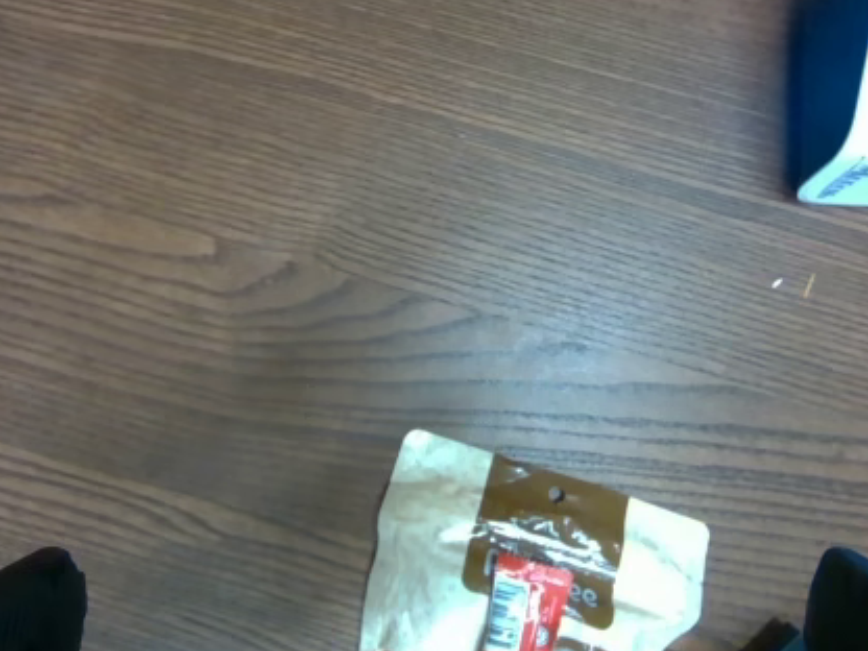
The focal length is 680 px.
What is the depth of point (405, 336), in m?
0.332
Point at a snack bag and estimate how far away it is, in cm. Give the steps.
Location: (476, 505)
Edge pixels: (369, 574), (690, 628)
Size in the image = √((690 - 369)² + (628 - 574)²) = 326 px
Real size ≈ 15.3 cm
Depth = focal length × real size / size in the image = 680 × 15.3 / 326 = 31.9 cm
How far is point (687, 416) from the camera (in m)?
0.333
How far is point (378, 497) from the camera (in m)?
0.328
